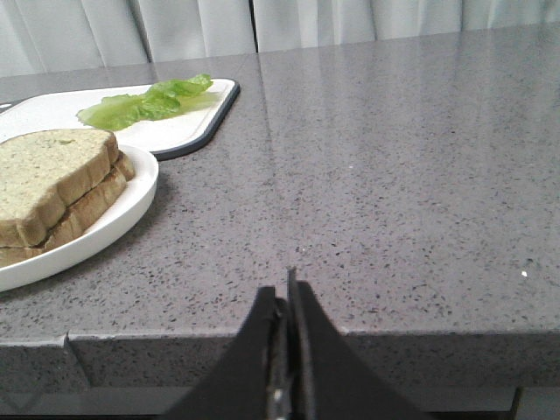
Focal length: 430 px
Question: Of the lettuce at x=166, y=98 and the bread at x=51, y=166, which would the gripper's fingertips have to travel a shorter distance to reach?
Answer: the bread

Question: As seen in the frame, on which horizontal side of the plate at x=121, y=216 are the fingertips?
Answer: right

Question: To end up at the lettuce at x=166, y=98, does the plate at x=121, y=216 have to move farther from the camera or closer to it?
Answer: farther

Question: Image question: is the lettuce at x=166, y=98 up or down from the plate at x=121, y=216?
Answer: up

